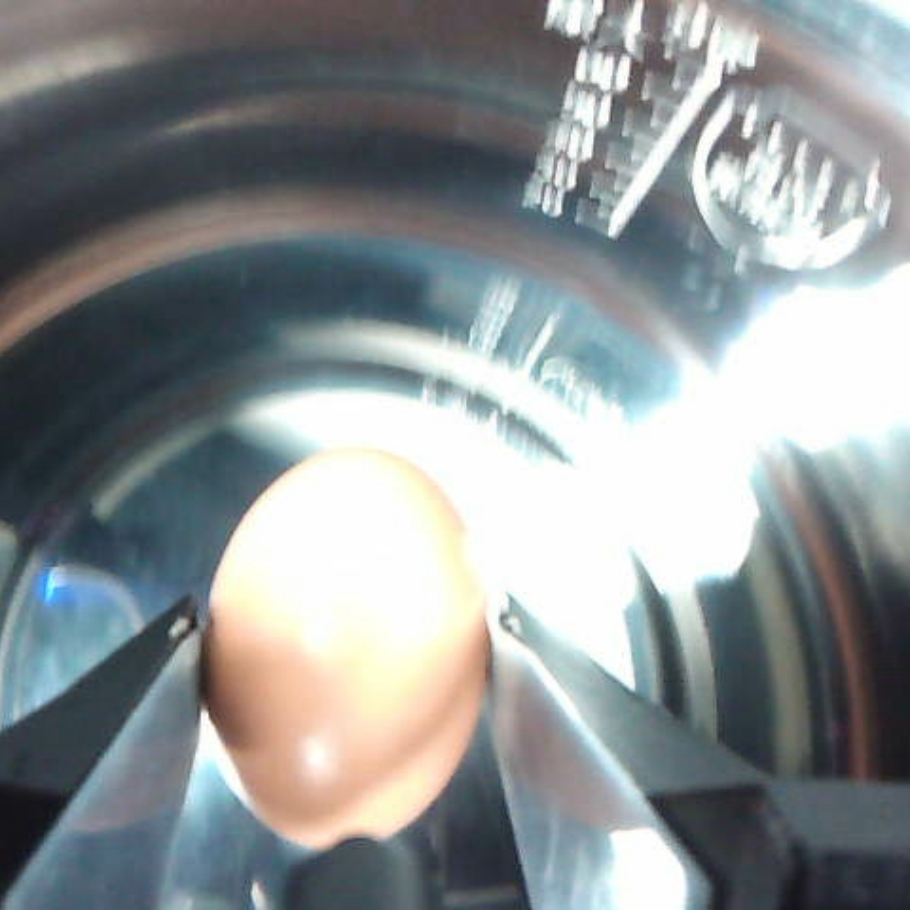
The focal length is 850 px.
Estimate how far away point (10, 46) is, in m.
0.12
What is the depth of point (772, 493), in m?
0.15
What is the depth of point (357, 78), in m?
0.14
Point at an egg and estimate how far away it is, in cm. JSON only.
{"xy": [345, 639], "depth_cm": 10.6}
